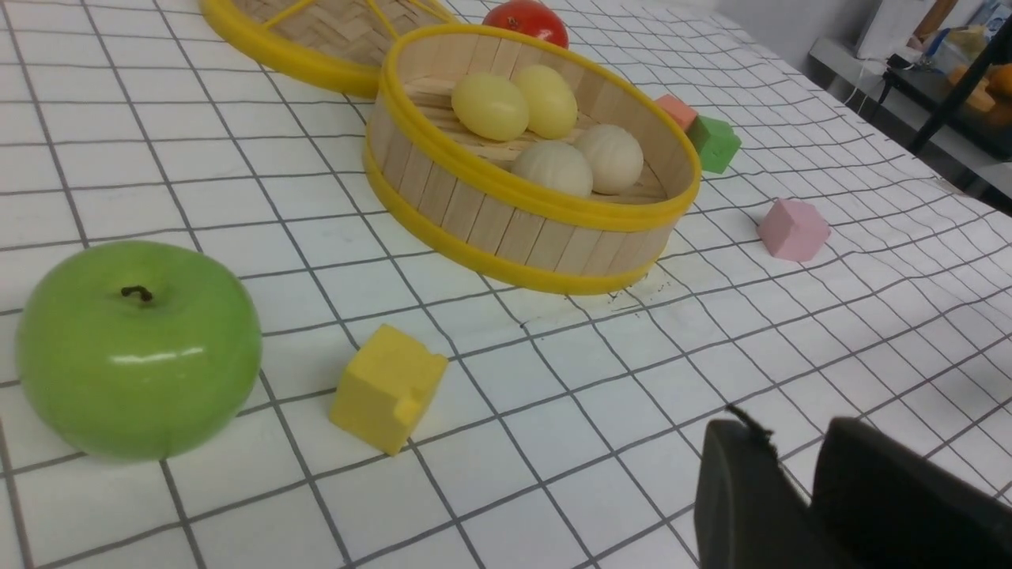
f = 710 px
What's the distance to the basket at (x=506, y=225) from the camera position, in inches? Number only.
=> 16
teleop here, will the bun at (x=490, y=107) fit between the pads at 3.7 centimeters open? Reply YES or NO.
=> NO
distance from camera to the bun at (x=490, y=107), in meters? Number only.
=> 0.46
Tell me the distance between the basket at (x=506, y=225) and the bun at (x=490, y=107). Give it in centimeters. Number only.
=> 10
